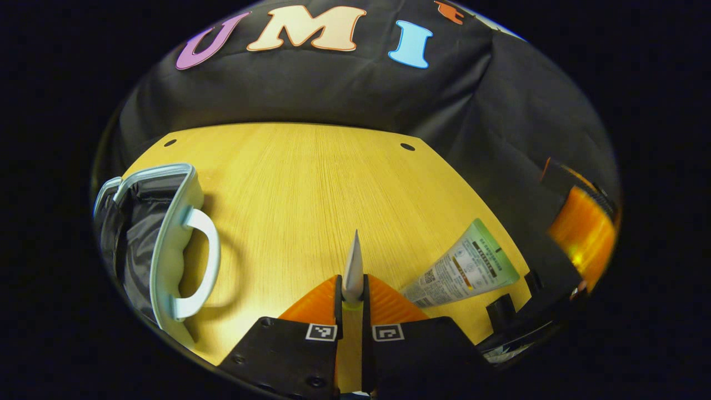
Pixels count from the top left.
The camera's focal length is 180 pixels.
Operator: If I'm looking through this camera, how far away is the spot at pixel (265, 204), in m? Answer in a sentence.
Robot: In this image, the depth of the spot at pixel (265, 204) is roughly 0.254 m.
Operator: Let me know the depth of the spot at pixel (505, 169). Measure in m. Answer in a sentence.
Robot: The distance from the camera to the spot at pixel (505, 169) is 0.584 m.
Operator: Which is nearer to us in this shot, the spot at pixel (268, 289) or the spot at pixel (432, 253)? Answer in a sentence.
Robot: Between the spot at pixel (268, 289) and the spot at pixel (432, 253), the one that comes first in depth is the spot at pixel (268, 289).
Operator: Identify whichever of the spot at pixel (435, 323) and the spot at pixel (411, 139) lies farther from the camera. Answer in a sentence.
Robot: Between the spot at pixel (435, 323) and the spot at pixel (411, 139), the one lying at greater depth is the spot at pixel (411, 139).
